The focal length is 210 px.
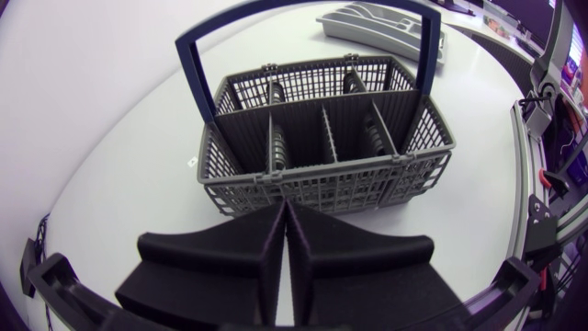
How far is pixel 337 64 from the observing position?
9.18 inches

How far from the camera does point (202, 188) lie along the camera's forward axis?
28.9cm

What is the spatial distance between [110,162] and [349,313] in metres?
0.552

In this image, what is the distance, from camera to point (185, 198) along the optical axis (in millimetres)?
284

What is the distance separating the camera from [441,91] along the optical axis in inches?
13.12

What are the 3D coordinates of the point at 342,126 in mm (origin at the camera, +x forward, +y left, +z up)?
(209, -59, 24)

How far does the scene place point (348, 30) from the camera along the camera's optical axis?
462mm

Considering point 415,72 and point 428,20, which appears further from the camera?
point 415,72

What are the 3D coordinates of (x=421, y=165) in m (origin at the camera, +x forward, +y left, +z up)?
(0.154, -0.118, -0.013)

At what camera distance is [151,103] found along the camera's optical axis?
477 mm

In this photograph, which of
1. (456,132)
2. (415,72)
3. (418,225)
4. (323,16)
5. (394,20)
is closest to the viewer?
(418,225)

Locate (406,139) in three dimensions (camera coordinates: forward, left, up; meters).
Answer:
(0.222, -0.146, 0.013)

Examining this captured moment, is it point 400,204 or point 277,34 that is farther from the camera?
point 277,34

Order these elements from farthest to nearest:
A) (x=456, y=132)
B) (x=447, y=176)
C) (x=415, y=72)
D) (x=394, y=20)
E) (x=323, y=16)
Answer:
(x=394, y=20), (x=323, y=16), (x=415, y=72), (x=456, y=132), (x=447, y=176)

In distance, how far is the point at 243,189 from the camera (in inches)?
6.53

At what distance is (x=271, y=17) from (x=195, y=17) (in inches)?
13.54

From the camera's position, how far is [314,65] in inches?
9.24

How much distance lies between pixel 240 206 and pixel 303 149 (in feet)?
0.306

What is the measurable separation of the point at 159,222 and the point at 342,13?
672mm

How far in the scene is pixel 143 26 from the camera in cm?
41.2

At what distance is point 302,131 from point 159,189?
0.260 meters

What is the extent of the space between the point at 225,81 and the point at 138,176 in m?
0.265

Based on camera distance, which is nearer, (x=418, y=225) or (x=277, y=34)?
(x=418, y=225)
